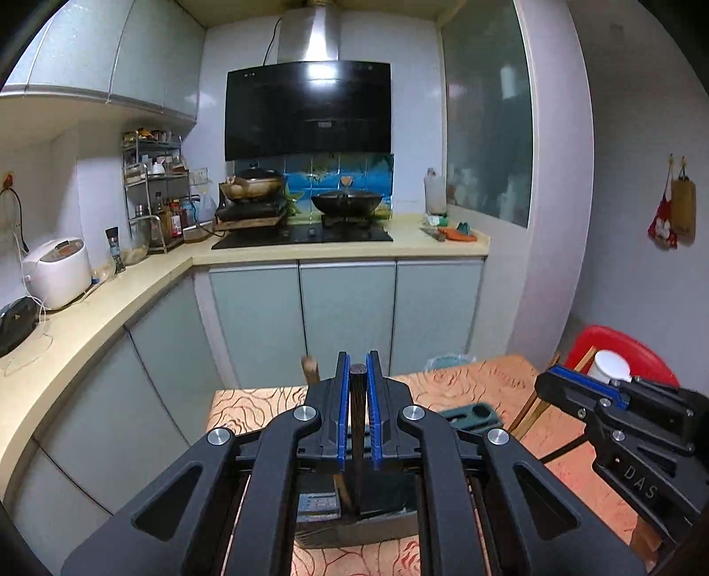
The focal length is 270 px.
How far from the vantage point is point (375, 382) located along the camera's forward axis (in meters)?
0.097

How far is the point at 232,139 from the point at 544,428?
1.594m

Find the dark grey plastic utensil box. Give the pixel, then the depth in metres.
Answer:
[469,414], 0.222 metres

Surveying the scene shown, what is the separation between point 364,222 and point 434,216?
414 mm

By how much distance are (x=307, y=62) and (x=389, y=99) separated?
0.469m

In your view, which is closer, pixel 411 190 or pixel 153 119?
pixel 153 119

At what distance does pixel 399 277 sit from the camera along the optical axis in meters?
1.045

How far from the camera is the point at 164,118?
86.8 centimetres

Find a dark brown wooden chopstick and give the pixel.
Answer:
[358,438]

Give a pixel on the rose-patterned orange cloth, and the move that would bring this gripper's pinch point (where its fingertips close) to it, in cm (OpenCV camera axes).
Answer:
(469, 380), offset (22.6, 13.5, 35.3)

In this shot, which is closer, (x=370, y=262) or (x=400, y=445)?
(x=400, y=445)

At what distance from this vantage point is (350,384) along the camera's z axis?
0.103 meters

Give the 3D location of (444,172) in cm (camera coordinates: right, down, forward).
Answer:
(51.5, -69.8, 139.4)

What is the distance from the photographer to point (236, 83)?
3.259ft

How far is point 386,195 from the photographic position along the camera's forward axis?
56.98 inches

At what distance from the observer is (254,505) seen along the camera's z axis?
1.73 inches

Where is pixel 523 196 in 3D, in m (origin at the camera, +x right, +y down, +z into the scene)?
(0.575, -0.332, 0.756)

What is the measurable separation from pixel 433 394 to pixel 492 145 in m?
0.990

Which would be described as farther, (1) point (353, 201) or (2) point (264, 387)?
(2) point (264, 387)

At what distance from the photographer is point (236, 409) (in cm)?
41.9
